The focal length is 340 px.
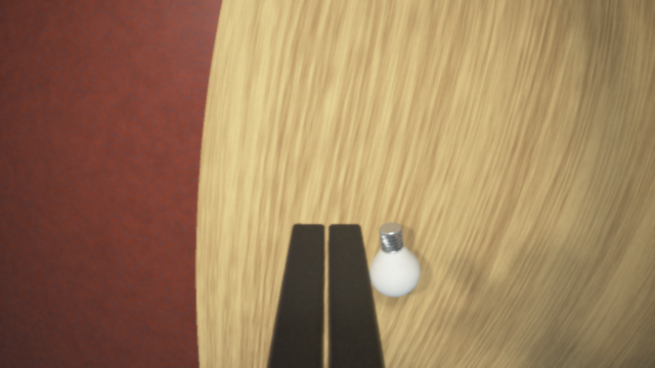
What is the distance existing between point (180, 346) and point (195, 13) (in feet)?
4.945

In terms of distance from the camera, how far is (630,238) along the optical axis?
284 millimetres

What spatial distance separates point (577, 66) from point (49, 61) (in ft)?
5.094

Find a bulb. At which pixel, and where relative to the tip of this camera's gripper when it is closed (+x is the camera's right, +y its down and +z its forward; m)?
(394, 264), offset (0.048, 0.039, 0.133)

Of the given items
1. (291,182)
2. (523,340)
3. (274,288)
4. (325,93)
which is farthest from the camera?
(523,340)

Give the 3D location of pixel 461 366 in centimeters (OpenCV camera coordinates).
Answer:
(15.2, 20.8, 33.0)

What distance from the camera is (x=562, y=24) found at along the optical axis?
0.668ft

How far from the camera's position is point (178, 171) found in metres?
1.161

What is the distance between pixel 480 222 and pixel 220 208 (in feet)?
0.680

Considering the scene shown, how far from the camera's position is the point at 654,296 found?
0.333 metres

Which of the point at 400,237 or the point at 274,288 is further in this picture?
the point at 274,288

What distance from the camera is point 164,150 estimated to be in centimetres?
113.1

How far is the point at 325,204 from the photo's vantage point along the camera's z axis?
249 mm

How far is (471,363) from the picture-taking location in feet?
1.080

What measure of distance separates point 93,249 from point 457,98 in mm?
1593

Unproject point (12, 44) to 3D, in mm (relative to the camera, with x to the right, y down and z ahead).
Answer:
(-1333, -592, 918)

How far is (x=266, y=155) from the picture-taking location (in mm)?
234

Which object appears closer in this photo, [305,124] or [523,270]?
[305,124]
